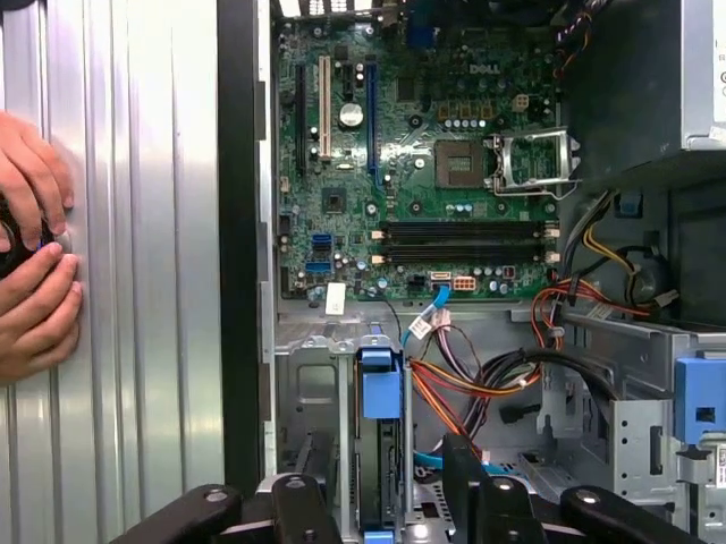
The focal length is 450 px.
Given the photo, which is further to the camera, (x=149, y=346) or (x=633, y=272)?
(x=149, y=346)

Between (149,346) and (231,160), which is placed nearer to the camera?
(231,160)

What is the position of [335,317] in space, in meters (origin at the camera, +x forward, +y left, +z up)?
(0.391, 0.024, -0.035)

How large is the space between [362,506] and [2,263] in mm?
344

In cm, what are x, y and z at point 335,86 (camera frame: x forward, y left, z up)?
(38.9, 2.4, 16.7)

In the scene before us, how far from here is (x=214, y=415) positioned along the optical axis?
416mm

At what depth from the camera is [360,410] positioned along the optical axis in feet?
0.851

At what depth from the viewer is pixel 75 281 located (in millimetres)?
409

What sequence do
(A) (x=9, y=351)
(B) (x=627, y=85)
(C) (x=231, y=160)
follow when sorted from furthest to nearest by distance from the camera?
(A) (x=9, y=351) > (B) (x=627, y=85) > (C) (x=231, y=160)

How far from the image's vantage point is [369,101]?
1.275ft

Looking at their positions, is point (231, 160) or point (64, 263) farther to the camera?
point (64, 263)

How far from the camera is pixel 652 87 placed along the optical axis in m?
0.277

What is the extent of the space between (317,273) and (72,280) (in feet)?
0.725

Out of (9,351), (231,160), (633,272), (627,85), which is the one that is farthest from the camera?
(9,351)

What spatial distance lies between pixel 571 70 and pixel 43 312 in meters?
0.494

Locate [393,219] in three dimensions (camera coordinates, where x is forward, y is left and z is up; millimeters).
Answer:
(395, -26, 52)

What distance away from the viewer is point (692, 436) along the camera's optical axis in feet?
0.804

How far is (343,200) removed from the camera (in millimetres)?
393

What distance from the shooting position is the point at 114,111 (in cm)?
40.6

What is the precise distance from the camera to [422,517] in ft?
1.022

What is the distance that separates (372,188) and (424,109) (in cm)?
8.3

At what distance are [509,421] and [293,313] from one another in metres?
0.223

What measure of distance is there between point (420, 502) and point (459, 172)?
0.271m
